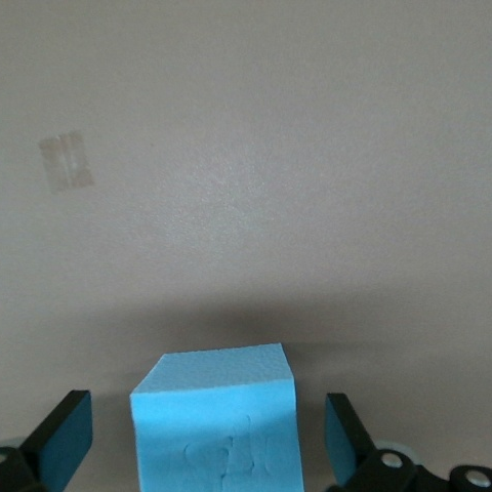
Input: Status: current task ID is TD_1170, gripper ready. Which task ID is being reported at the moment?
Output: It's TD_1170
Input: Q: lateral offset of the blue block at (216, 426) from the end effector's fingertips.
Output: right 4 millimetres
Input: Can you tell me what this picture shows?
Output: A light blue block sits between the two dark fingers of a gripper, over a plain greyish-beige surface with a small strip of tape on it.
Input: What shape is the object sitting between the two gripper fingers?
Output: It is a rectangular block with flat faces and straight edges.
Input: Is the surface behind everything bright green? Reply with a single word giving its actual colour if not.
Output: Greyish-beige
